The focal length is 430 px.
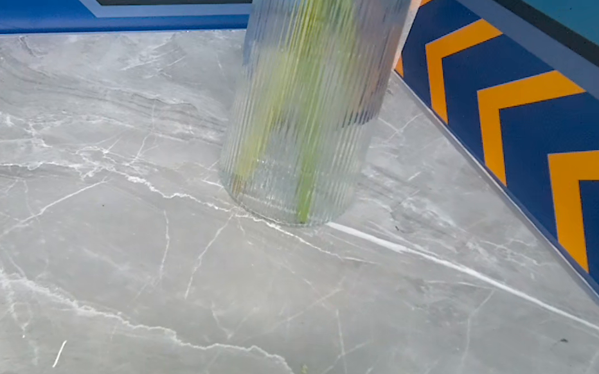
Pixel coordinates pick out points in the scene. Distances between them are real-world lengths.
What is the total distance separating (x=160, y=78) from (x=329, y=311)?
0.222 m

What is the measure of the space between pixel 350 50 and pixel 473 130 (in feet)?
0.857

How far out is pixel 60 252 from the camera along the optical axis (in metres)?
0.208

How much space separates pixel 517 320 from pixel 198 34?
0.325 metres

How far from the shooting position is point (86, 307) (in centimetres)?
19.3

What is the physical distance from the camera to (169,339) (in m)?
0.195

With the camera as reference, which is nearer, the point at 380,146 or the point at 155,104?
the point at 155,104

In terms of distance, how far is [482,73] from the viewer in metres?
0.425

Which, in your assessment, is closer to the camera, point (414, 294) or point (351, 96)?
point (351, 96)

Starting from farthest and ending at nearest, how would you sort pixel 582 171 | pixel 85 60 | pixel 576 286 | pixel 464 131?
pixel 464 131 → pixel 582 171 → pixel 85 60 → pixel 576 286

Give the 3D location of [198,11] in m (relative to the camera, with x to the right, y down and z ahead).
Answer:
(-0.108, -0.175, 0.442)

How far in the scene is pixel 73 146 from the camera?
0.263 metres

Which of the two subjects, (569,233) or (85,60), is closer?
(85,60)

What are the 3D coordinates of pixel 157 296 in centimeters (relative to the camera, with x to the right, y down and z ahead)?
(-7.2, 5.1, 20.7)

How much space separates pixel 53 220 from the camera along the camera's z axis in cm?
22.0

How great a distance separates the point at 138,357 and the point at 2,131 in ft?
0.601

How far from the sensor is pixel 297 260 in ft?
0.805

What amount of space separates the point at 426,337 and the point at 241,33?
30.7 centimetres

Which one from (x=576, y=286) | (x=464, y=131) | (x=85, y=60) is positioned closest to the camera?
(x=576, y=286)

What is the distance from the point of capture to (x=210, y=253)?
234mm

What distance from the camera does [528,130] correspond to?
0.391 metres

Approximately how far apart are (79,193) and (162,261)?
70 millimetres

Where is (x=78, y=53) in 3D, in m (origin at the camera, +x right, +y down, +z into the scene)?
(-0.192, -0.109, 0.340)
